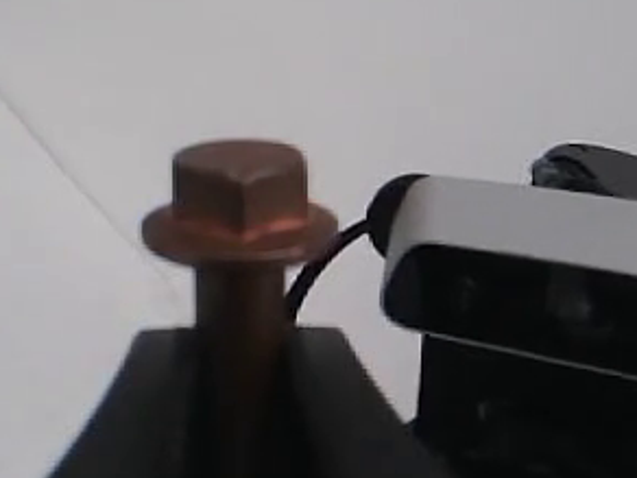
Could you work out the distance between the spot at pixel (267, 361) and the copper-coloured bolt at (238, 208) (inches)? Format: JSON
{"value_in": 0.6}
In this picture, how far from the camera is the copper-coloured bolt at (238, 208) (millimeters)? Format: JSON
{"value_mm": 103}
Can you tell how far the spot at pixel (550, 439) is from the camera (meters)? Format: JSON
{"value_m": 0.210}
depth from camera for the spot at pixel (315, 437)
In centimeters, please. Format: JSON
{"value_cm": 9.4}
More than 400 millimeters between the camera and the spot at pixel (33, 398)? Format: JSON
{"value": true}
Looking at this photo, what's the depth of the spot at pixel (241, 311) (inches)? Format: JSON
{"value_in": 4.2}
